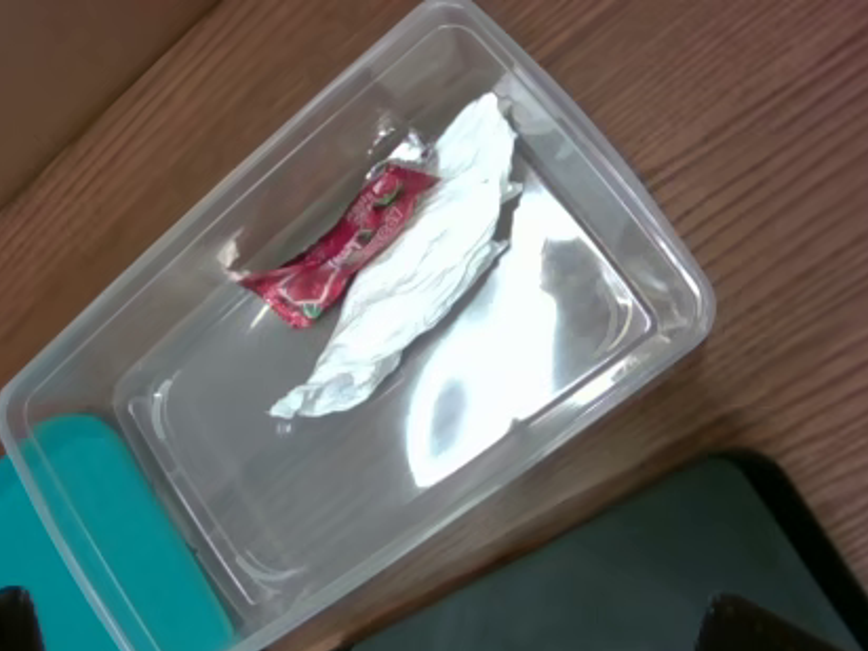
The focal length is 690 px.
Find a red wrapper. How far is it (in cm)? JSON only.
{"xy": [298, 287], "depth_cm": 38.8}
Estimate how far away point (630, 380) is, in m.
0.357
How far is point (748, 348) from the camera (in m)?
0.351
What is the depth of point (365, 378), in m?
0.375
